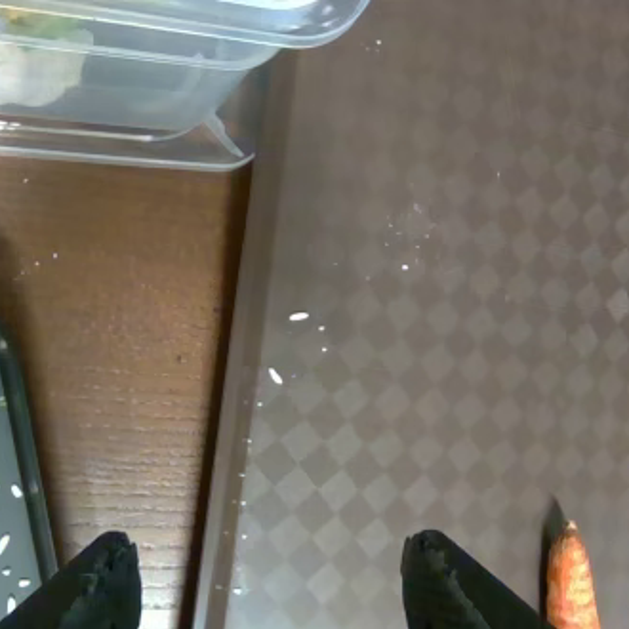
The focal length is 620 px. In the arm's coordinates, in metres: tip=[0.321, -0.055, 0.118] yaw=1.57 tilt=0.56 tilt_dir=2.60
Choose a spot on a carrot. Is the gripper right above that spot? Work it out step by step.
Carrot: pixel (572, 612)
Going straight down, the gripper lands at: (150, 445)
Error right in the image ≈ 0.165 m
Error up in the image ≈ -0.071 m
Image right, in the arm's axes = (cos(yaw), sin(yaw)) = (cos(1.57), sin(1.57)) = (0.001, 1.000)
Image up, in the arm's axes = (-sin(yaw), cos(yaw)) = (-1.000, 0.001)
Move = error right × image right + error up × image up = 0.165 × (0.001, 1.000) + (-0.071) × (-1.000, 0.001) = (0.071, 0.165) m
Goal = tip + move = (0.321, -0.055) + (0.071, 0.165) = (0.392, 0.110) m
Distance to move = √(0.071² + 0.165²) = 0.180 m
Lined up (within 0.02 m)? 0.180 ≥ 0.02, so no
